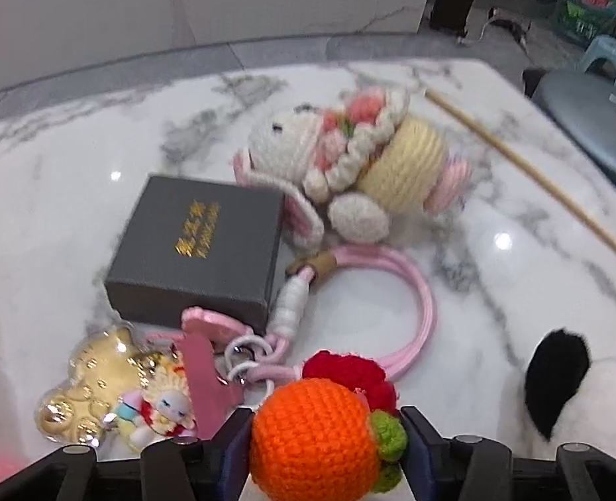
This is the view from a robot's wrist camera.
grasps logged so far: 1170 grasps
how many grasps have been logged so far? 1170 grasps
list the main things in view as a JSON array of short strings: ["dark box with gold lettering", "crocheted doll", "orange crocheted ball", "pink cord loop", "gold bear charm", "wooden stick", "black-and-white fuzzy object", "marbled table"]
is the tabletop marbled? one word Yes
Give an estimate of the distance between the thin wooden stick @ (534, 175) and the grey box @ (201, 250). From the thin wooden stick @ (534, 175) to the grey box @ (201, 250) it is 26.6cm.
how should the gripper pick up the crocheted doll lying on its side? Gently, around the body, without snagging the yarn
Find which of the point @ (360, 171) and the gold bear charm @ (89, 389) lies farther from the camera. Comparing how far the point @ (360, 171) and the gold bear charm @ (89, 389) are from the camera, the farther is the point @ (360, 171).
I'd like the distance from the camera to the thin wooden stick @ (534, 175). Along the camera's viewing axis, the thin wooden stick @ (534, 175) is 35.3cm out.
